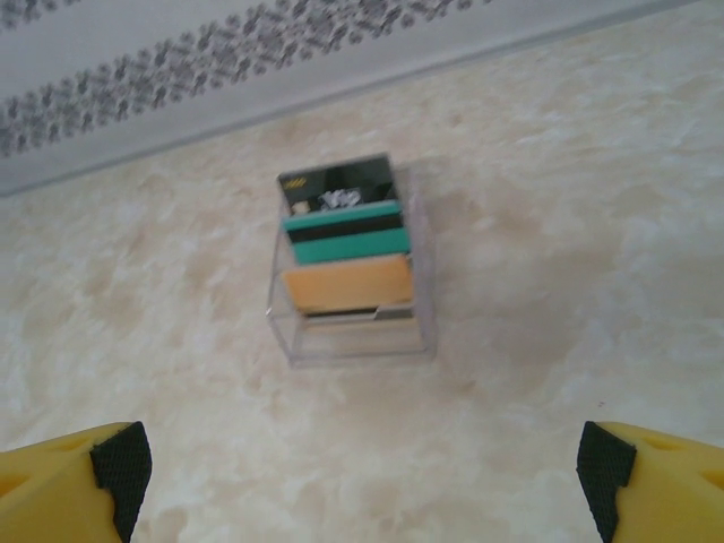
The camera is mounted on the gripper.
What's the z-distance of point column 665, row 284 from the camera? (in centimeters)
Point column 665, row 284 sits 27.1 cm from the camera.
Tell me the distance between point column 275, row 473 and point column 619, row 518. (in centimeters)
The segment joining point column 275, row 473 and point column 619, row 518 has a length of 24.6 cm.
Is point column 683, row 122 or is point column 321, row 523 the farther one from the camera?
Of point column 683, row 122 and point column 321, row 523, the one with the larger depth is point column 683, row 122.
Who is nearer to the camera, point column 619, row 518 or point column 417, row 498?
Comparing how far point column 619, row 518 and point column 417, row 498 are from the camera, the nearer is point column 619, row 518.
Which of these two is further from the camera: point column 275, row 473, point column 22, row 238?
Between point column 275, row 473 and point column 22, row 238, the more distant from the lens is point column 22, row 238.
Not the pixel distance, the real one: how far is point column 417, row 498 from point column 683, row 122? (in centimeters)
A string stretched from point column 417, row 498 to point column 683, row 122 would measure 33.1 cm.
